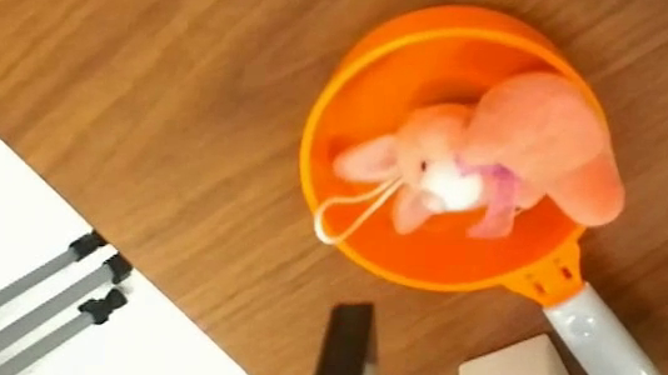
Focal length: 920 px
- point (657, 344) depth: 31 cm.
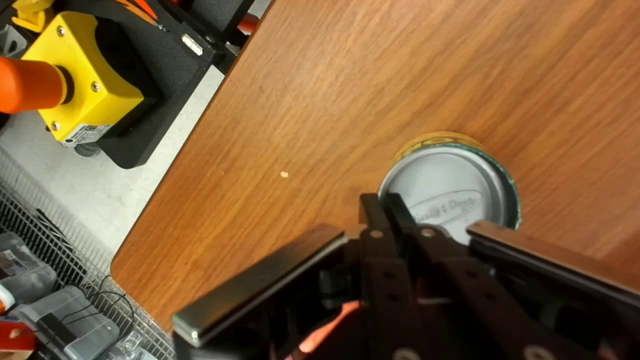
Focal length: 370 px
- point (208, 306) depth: 9 cm.
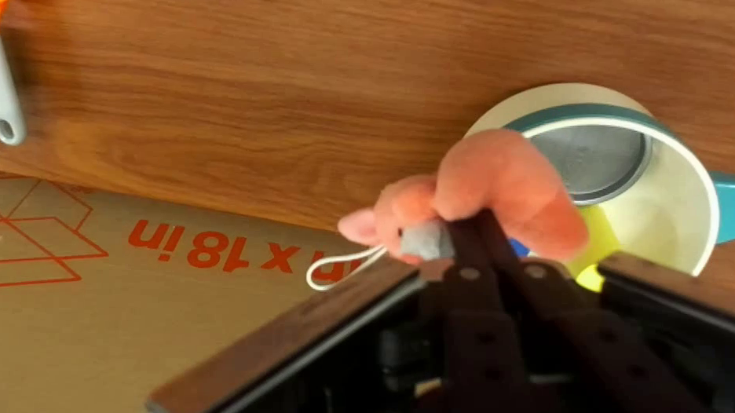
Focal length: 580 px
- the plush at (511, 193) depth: 17 cm.
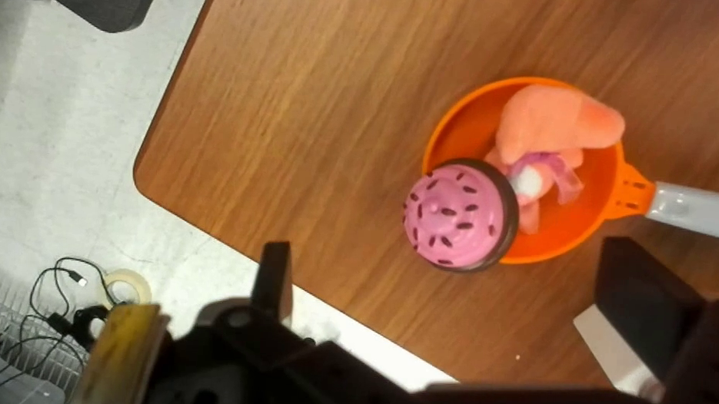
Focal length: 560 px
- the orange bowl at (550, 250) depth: 27 cm.
